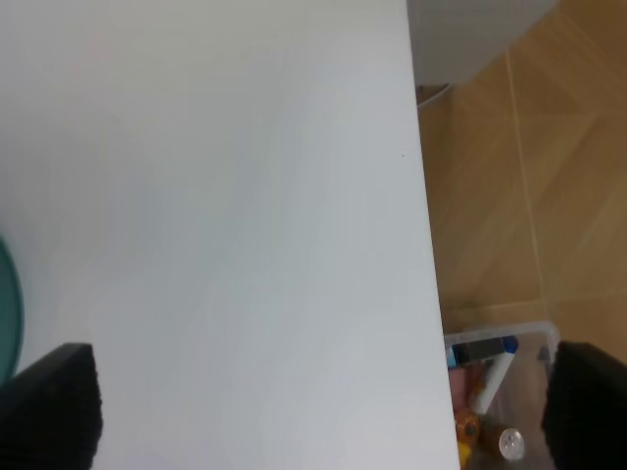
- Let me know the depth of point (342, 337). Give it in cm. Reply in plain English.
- Point (342, 337) sits 46.0cm from the camera.
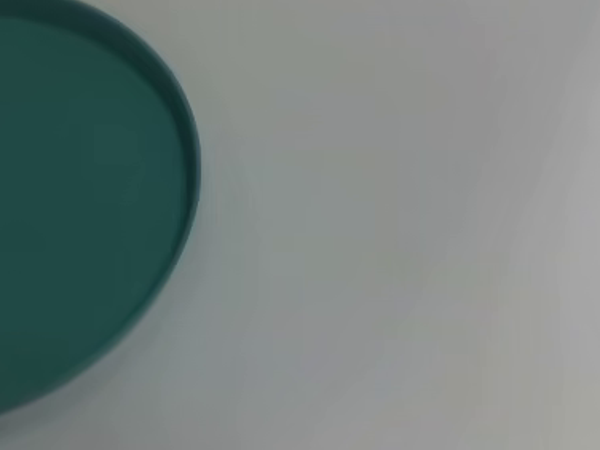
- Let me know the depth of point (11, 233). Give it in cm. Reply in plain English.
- Point (11, 233) sits 41.0cm from the camera.
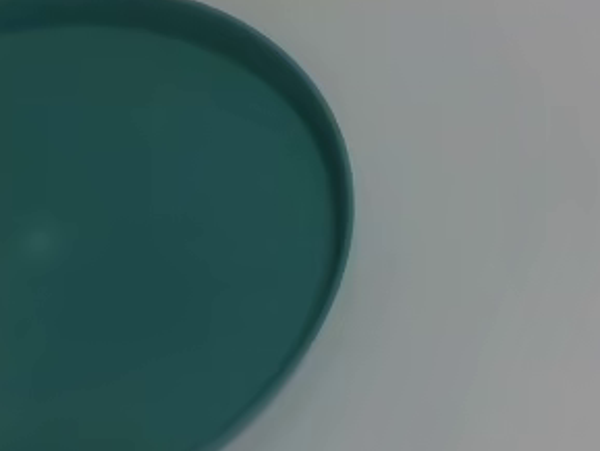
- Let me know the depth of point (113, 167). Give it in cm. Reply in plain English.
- Point (113, 167) sits 46.5cm from the camera.
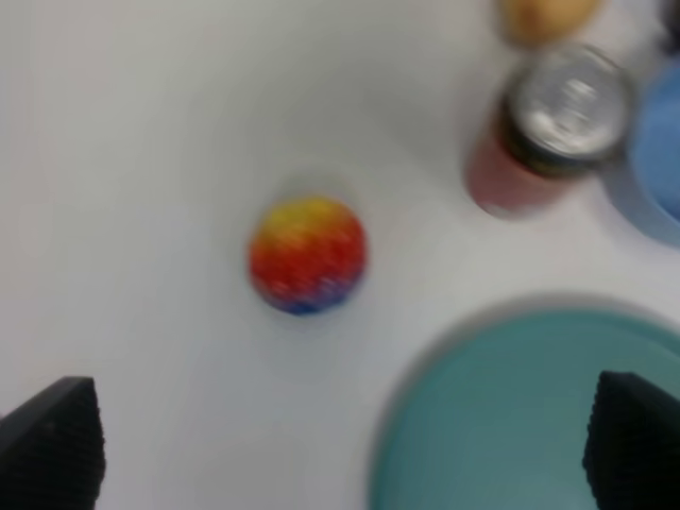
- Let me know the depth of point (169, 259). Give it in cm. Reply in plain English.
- Point (169, 259) sits 38.7cm from the camera.
